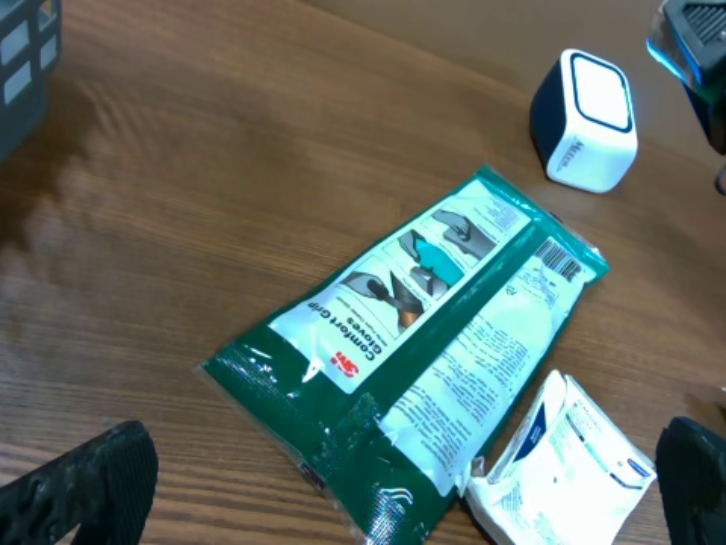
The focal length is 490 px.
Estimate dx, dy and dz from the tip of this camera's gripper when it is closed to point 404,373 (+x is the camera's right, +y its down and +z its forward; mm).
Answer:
(16, 23, 182)

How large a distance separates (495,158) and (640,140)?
0.960 ft

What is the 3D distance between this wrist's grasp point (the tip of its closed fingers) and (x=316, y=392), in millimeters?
168

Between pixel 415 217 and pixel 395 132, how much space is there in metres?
0.119

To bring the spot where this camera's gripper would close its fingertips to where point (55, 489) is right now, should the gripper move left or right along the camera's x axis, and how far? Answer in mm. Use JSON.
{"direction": "left", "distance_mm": 51}

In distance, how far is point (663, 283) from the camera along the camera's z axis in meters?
0.438

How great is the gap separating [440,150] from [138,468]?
0.409 m

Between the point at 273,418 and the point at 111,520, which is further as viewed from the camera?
the point at 273,418

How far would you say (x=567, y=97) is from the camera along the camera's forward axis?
0.458 metres

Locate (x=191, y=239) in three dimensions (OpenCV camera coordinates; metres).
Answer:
(-0.103, -0.020, 0.307)

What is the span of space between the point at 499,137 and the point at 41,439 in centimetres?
45.6

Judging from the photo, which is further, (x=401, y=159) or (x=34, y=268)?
(x=401, y=159)

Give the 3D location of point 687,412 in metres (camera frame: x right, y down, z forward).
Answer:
(0.243, 0.105, 0.344)

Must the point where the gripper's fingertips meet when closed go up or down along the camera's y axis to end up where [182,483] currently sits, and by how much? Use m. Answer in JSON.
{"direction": "down", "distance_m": 0.059}

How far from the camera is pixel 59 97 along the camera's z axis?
346 millimetres

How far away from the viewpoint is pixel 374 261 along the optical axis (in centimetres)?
32.4

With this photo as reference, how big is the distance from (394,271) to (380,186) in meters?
0.098

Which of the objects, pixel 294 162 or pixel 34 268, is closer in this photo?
pixel 34 268

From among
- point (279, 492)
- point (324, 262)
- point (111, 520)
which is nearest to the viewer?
point (111, 520)

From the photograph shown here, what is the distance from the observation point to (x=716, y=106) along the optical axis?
0.318 m

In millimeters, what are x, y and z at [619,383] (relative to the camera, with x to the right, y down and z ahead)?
(187, 81, 341)

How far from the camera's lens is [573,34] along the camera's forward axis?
1.797 feet

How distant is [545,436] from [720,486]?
0.690ft

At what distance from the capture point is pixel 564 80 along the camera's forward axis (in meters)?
0.465

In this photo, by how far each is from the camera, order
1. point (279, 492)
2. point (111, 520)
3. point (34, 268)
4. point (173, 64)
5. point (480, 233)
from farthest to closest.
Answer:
point (173, 64) → point (480, 233) → point (34, 268) → point (279, 492) → point (111, 520)

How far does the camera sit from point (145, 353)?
25.5 cm

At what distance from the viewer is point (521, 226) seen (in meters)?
0.394
